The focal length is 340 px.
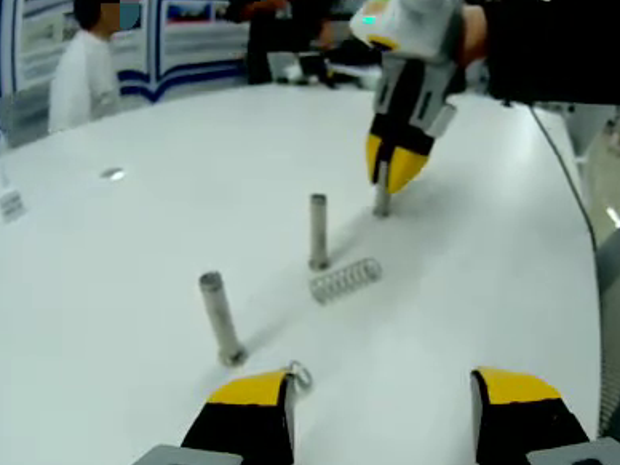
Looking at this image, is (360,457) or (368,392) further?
(368,392)

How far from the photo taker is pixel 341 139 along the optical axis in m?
0.567

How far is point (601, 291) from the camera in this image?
0.239 meters

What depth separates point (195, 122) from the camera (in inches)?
27.60

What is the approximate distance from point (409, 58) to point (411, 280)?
7.53 inches

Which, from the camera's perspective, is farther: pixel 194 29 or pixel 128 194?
pixel 194 29

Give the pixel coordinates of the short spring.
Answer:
(298,376)

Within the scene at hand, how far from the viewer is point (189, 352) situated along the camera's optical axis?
0.613 feet

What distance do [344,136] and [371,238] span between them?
0.340 meters

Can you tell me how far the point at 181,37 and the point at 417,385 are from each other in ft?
7.839

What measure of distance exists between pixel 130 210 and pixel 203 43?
2.186 metres

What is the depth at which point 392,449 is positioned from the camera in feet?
0.436

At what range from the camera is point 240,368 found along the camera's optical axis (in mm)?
179

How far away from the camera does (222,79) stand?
225.5cm

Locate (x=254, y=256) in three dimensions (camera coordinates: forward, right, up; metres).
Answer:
(0.271, -0.045, -0.019)

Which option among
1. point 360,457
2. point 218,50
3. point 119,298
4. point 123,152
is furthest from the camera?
point 218,50

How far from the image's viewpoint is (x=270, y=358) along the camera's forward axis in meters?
0.185

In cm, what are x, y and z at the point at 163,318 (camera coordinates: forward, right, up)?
(21.0, -10.1, -5.8)
